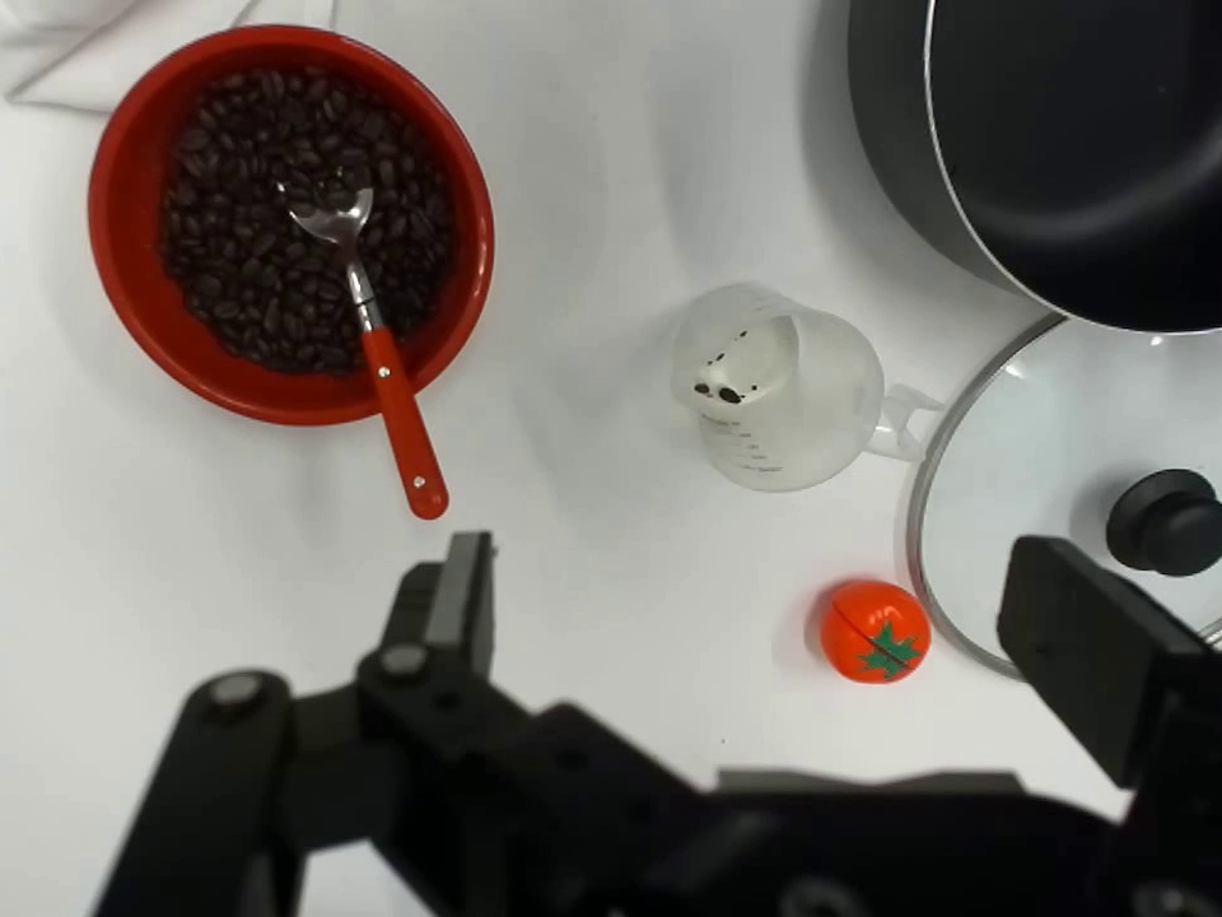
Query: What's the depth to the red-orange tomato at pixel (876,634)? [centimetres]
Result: 51.2 centimetres.
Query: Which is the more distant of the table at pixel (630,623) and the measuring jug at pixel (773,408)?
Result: The table.
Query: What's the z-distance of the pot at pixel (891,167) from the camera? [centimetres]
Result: 40.2 centimetres.
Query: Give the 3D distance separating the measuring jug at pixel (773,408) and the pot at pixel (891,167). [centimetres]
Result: 11.7 centimetres.
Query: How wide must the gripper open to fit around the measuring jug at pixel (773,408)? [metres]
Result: 0.084 metres.
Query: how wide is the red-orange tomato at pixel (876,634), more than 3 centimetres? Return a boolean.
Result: True
